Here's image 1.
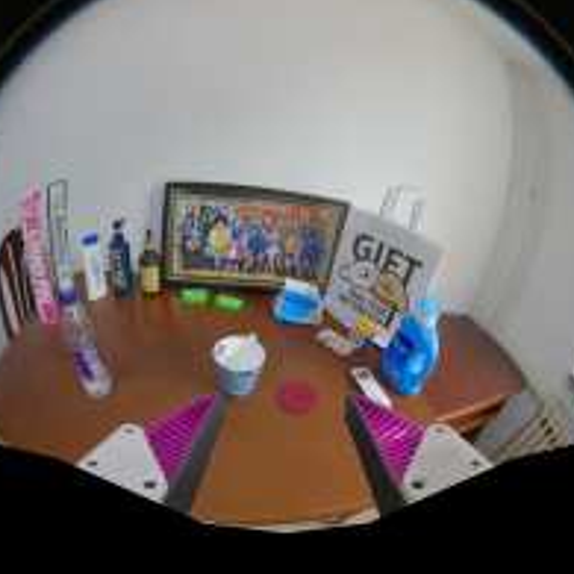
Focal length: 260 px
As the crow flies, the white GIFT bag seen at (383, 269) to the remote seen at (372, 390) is 321 mm.
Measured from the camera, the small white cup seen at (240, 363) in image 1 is 505 mm away.
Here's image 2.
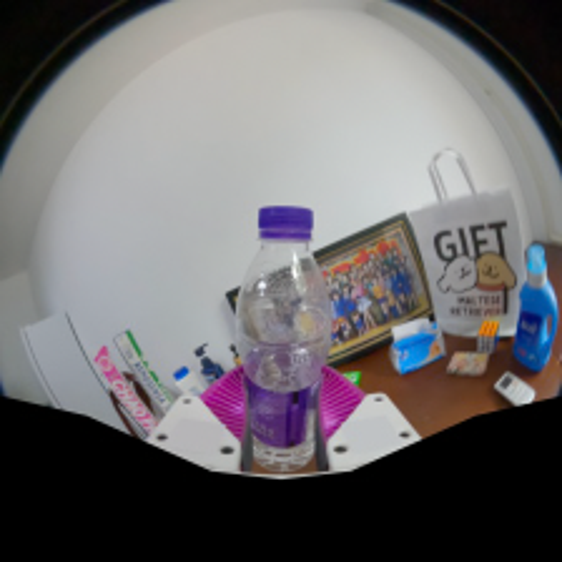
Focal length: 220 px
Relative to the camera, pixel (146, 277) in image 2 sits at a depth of 741 mm.
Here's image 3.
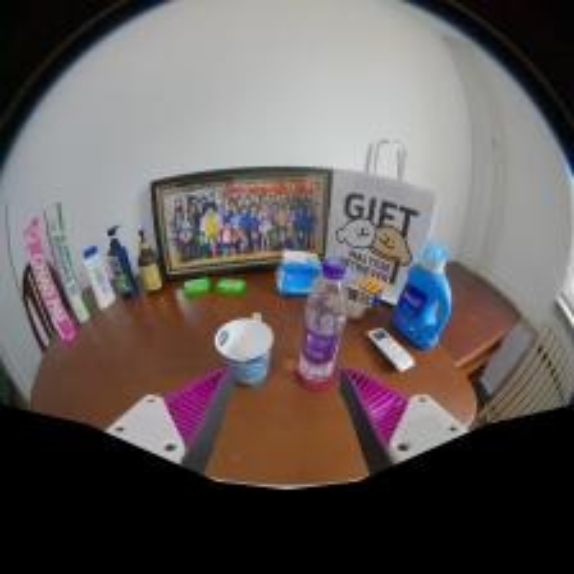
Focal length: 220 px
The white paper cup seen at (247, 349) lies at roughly 406 mm from the camera.
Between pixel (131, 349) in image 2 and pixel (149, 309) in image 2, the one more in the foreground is pixel (131, 349) in image 2.
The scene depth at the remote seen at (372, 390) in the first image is 530 mm.
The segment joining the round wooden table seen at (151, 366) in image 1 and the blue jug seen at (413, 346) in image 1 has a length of 595 mm.
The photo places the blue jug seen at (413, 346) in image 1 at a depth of 530 mm.
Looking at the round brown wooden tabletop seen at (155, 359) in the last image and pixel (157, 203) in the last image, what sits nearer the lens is the round brown wooden tabletop seen at (155, 359) in the last image.
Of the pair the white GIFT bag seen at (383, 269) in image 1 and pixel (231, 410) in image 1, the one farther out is the white GIFT bag seen at (383, 269) in image 1.
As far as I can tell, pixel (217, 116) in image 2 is 607 mm from the camera.
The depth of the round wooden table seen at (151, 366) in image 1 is 495 mm.
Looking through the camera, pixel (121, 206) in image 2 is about 699 mm away.
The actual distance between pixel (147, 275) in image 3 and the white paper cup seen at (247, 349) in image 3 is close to 429 mm.
